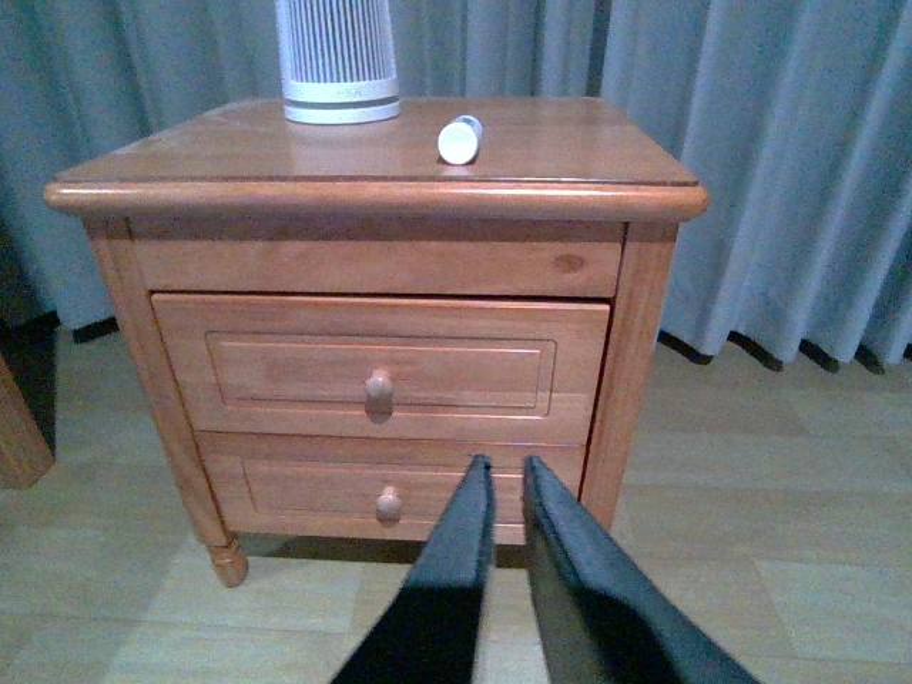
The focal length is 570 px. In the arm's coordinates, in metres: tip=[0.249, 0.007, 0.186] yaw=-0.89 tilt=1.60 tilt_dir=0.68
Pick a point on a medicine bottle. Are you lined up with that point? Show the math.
Medicine bottle: pixel (459, 138)
Where the gripper would land if lowered straight down: below the image
Offset right in the image ≈ -0.008 m
Offset up in the image ≈ 0.360 m
Image right, in the arm's axes = (cos(yaw), sin(yaw)) = (cos(-0.89), sin(-0.89)) = (0.629, -0.777)
Image up, in the arm's axes = (-sin(yaw), cos(yaw)) = (0.777, 0.629)
Move = offset right * image right + offset up * image up = -0.008 * (0.629, -0.777) + 0.360 * (0.777, 0.629) = (0.275, 0.233) m
Goal = tip + move = (0.249, 0.007) + (0.275, 0.233) = (0.524, 0.240) m
Distance to move = sqrt(0.275^2 + 0.233^2) = 0.360 m
Lined up (within 0.02 m)? 0.360 >= 0.02, so no
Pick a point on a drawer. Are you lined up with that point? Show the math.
Drawer: pixel (378, 368)
Where the gripper would land if lowered straight down: below the image
Offset right in the image ≈ -0.083 m
Offset up in the image ≈ 0.341 m
Image right, in the arm's axes = (cos(yaw), sin(yaw)) = (cos(-0.89), sin(-0.89)) = (0.629, -0.777)
Image up, in the arm's axes = (-sin(yaw), cos(yaw)) = (0.777, 0.629)
Move = offset right * image right + offset up * image up = -0.083 * (0.629, -0.777) + 0.341 * (0.777, 0.629) = (0.213, 0.279) m
Goal = tip + move = (0.249, 0.007) + (0.213, 0.279) = (0.462, 0.286) m
Distance to move = sqrt(0.213^2 + 0.279^2) = 0.351 m
Lined up (within 0.02 m)? 0.351 >= 0.02, so no
